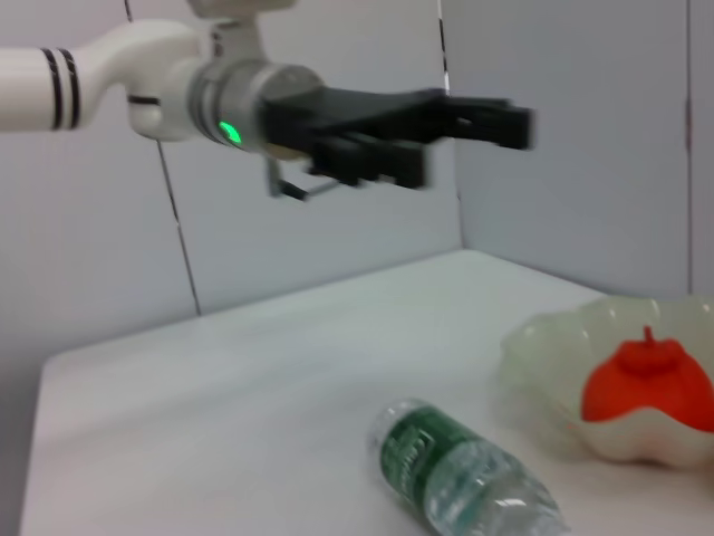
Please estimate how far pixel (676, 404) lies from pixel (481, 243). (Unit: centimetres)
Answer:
56.1 cm
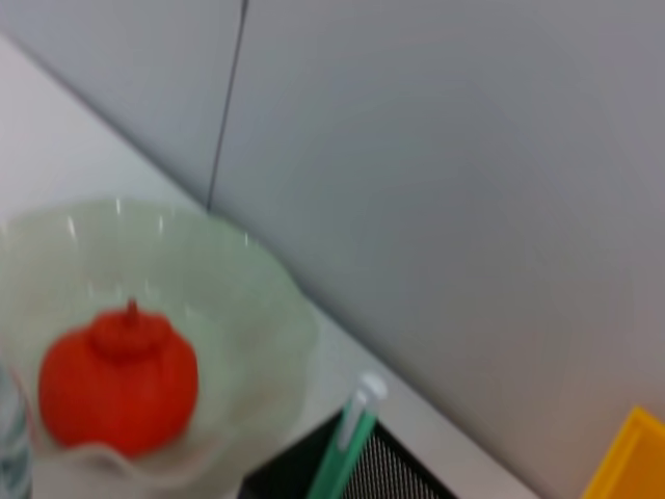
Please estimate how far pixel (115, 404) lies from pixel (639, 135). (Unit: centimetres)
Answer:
30.6 cm
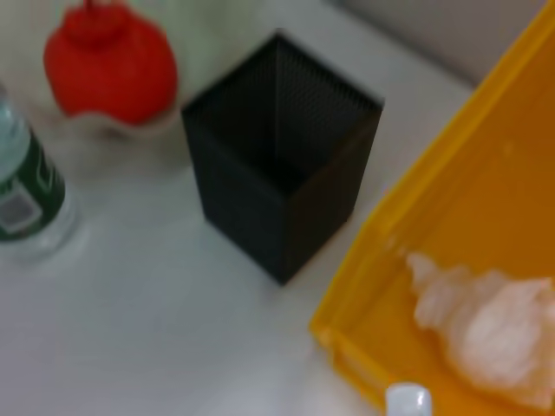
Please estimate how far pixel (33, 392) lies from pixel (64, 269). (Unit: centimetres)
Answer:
7.4 cm
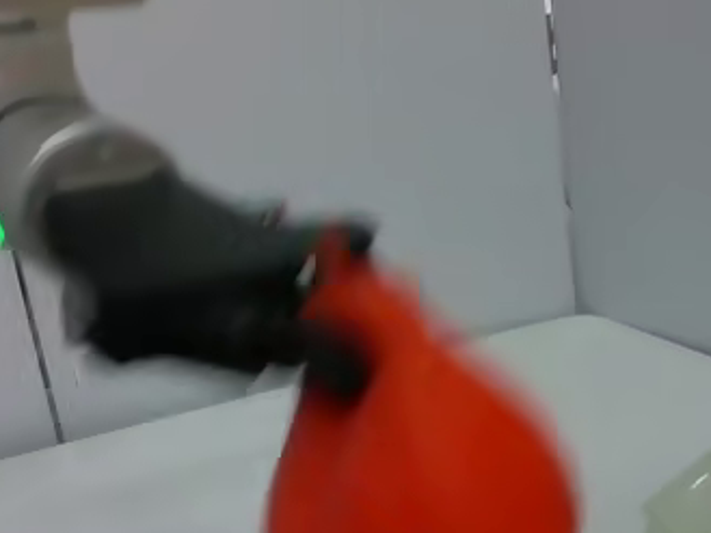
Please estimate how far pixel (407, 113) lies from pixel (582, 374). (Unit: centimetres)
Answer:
22.6 cm
